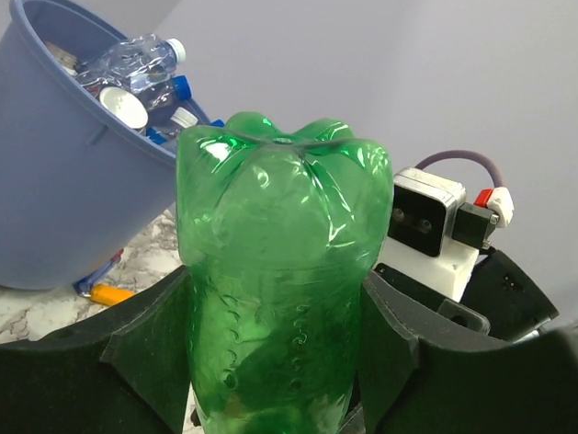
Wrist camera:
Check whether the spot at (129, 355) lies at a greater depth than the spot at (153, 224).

no

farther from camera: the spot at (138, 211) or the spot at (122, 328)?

the spot at (138, 211)

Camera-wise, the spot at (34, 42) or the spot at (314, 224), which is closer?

the spot at (314, 224)

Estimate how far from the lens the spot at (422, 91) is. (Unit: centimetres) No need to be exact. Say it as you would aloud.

seventy centimetres

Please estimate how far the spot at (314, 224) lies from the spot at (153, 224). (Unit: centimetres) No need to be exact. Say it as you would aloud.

sixty-nine centimetres

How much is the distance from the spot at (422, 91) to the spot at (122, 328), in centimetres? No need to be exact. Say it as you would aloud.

seventy-four centimetres

